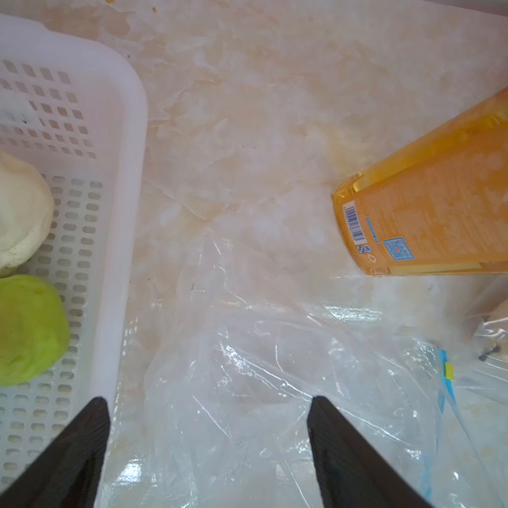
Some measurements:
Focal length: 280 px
(1) If the gripper and the pear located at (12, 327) were listed in the camera's left-to-right order, would the pear come first?
Solution: yes
(2) If an object sitting exactly at the photo's centre swapped places with the pear, which way would the pear move, left or right?
Solution: right
